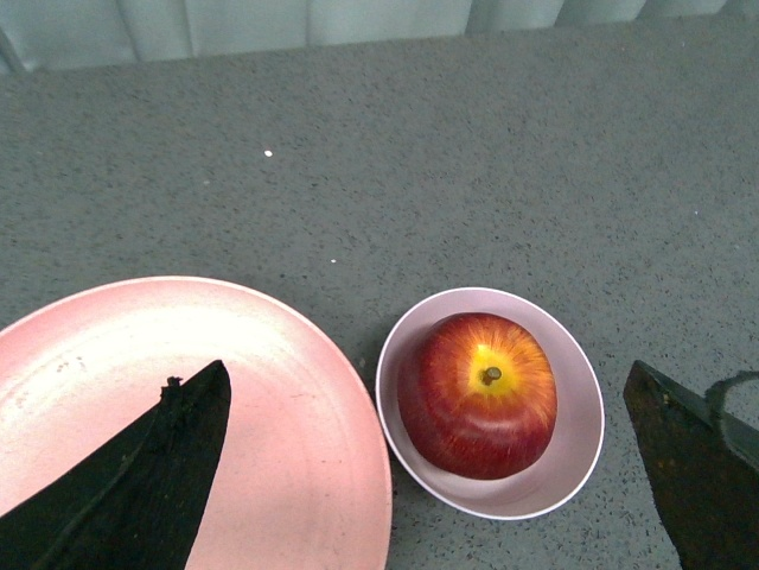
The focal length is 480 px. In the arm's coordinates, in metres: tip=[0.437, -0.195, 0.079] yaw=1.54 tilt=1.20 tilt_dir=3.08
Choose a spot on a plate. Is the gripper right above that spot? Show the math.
Plate: at (301, 498)
Where the gripper would land: (364, 536)
Offset right in the image ≈ -0.032 m
Offset up in the image ≈ 0.019 m
Image right, in the arm's axes = (cos(yaw), sin(yaw)) = (cos(1.54), sin(1.54)) = (0.031, 1.000)
Image up, in the arm's axes = (-sin(yaw), cos(yaw)) = (-1.000, 0.031)
Move = offset right × image right + offset up × image up = -0.032 × (0.031, 1.000) + 0.019 × (-1.000, 0.031) = (-0.020, -0.031) m
Target = tip + move = (0.437, -0.195) + (-0.020, -0.031) = (0.417, -0.226) m
Length of the move = √((-0.020)² + (-0.031)²) = 0.037 m
Lined up (within 0.02 m)? 0.037 ≥ 0.02, so no
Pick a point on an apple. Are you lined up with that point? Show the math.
Apple: at (476, 380)
Where the gripper would land: (364, 536)
Offset right in the image ≈ 0.044 m
Offset up in the image ≈ 0.054 m
Image right, in the arm's axes = (cos(yaw), sin(yaw)) = (cos(1.54), sin(1.54)) = (0.031, 1.000)
Image up, in the arm's axes = (-sin(yaw), cos(yaw)) = (-1.000, 0.031)
Move = offset right × image right + offset up × image up = 0.044 × (0.031, 1.000) + 0.054 × (-1.000, 0.031) = (-0.053, 0.046) m
Target = tip + move = (0.437, -0.195) + (-0.053, 0.046) = (0.384, -0.149) m
Length of the move = √((-0.053)² + 0.046²) = 0.070 m
Lined up (within 0.02 m)? 0.070 ≥ 0.02, so no
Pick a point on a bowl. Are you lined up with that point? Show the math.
Bowl: at (539, 489)
Where the gripper would land: (364, 536)
Offset right in the image ≈ 0.086 m
Offset up in the image ≈ 0.022 m
Image right, in the arm's axes = (cos(yaw), sin(yaw)) = (cos(1.54), sin(1.54)) = (0.031, 1.000)
Image up, in the arm's axes = (-sin(yaw), cos(yaw)) = (-1.000, 0.031)
Move = offset right × image right + offset up × image up = 0.086 × (0.031, 1.000) + 0.022 × (-1.000, 0.031) = (-0.019, 0.087) m
Target = tip + move = (0.437, -0.195) + (-0.019, 0.087) = (0.418, -0.108) m
Length of the move = √((-0.019)² + 0.087²) = 0.089 m
Lined up (within 0.02 m)? 0.089 ≥ 0.02, so no
